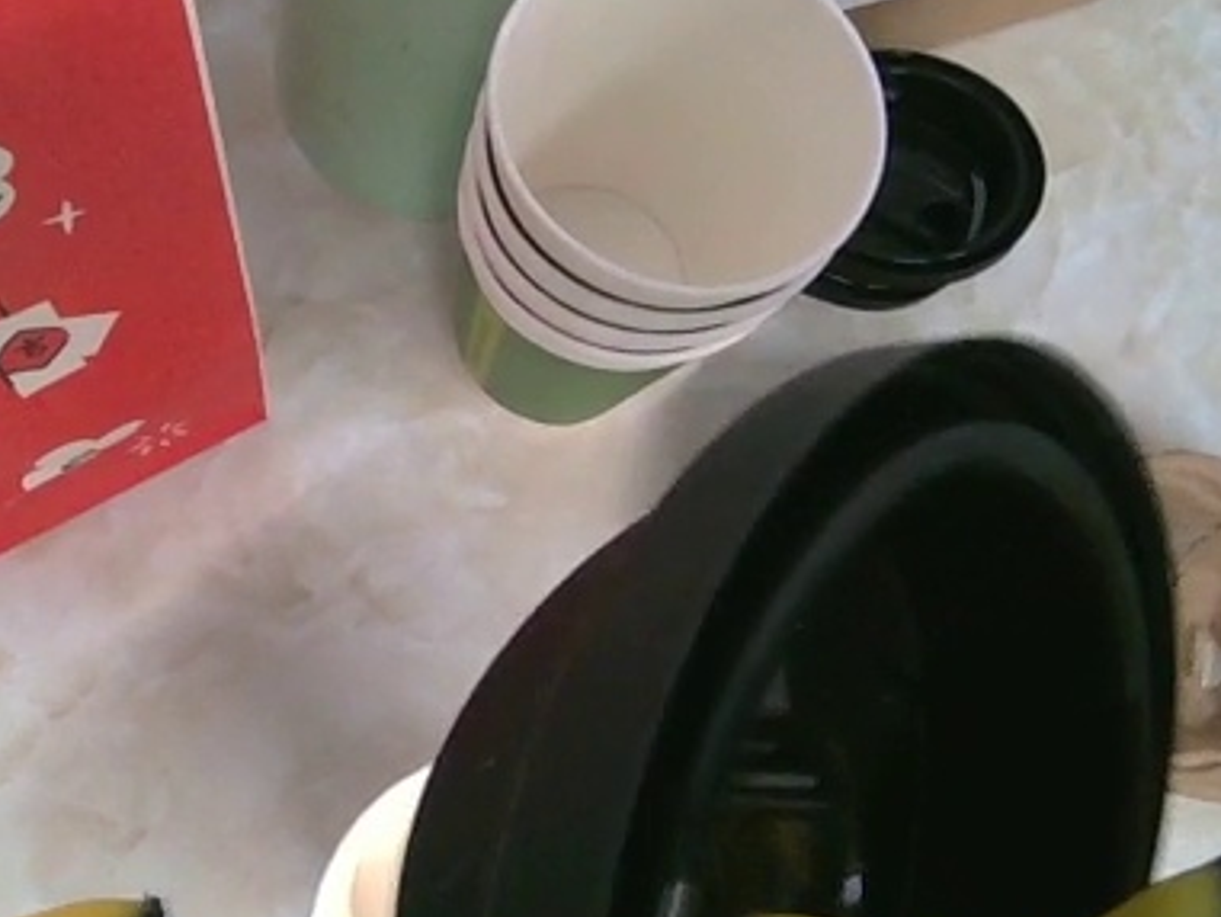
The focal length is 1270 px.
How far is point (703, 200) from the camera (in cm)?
33.7
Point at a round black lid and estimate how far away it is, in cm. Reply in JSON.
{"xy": [809, 755], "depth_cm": 12.9}
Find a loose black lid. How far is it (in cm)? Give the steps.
Pixel: (940, 181)
Edge pixels: (907, 302), (973, 74)
Size in pixels = √((973 - 907)² + (302 - 74)²) = 237 px
Physical size ≈ 8.0 cm
Distance from the camera = focal length × physical size / size in pixels = 1270 × 8.0 / 237 = 42.9 cm
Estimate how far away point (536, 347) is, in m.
0.33
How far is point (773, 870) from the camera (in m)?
0.13
